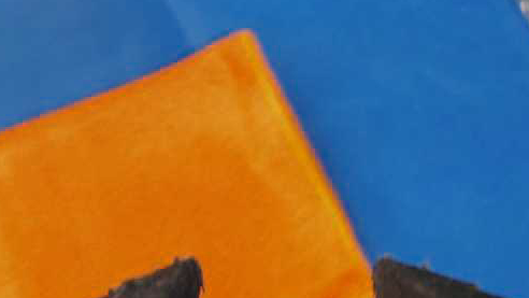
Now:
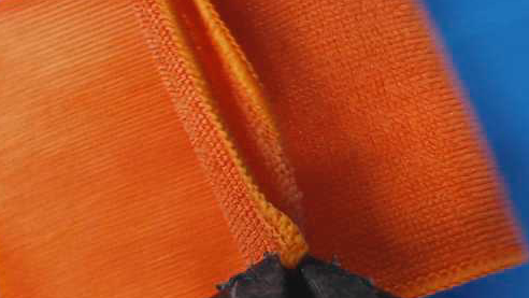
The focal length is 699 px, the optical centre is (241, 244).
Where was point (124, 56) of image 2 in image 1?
out of view
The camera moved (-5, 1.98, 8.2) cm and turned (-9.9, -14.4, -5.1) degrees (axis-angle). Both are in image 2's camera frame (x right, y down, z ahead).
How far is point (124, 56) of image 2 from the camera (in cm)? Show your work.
Same point in image 1: out of view, so can't triangulate
Estimated depth: about 22.3 cm
